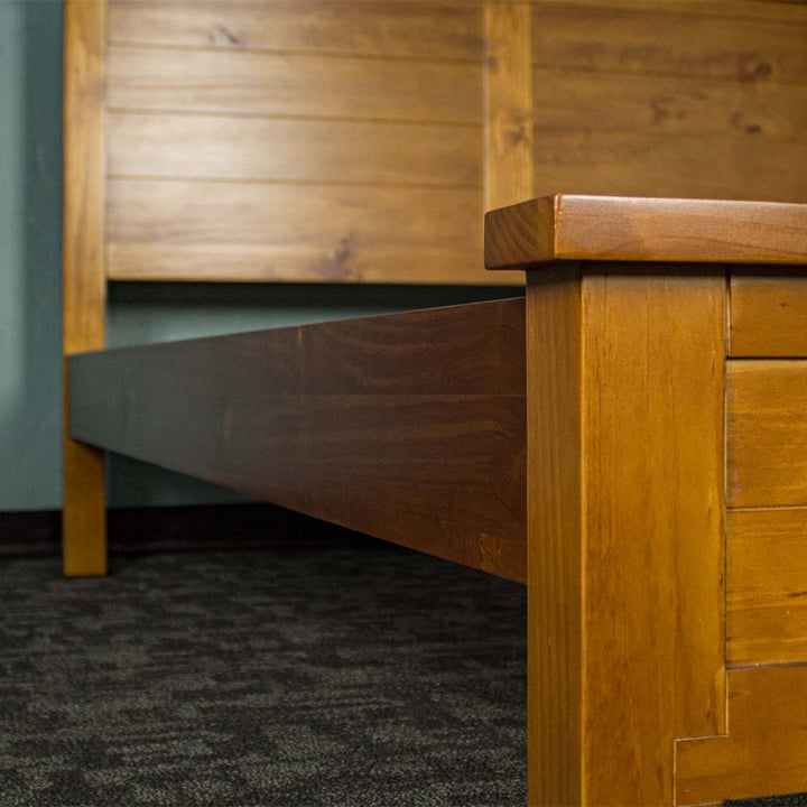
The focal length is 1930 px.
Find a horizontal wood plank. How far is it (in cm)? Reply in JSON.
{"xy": [340, 424], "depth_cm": 207.8}
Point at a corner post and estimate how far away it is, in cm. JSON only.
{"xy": [625, 526], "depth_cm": 139.1}
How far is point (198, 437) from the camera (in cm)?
276.1
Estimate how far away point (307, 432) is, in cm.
221.1
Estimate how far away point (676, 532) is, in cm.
140.2
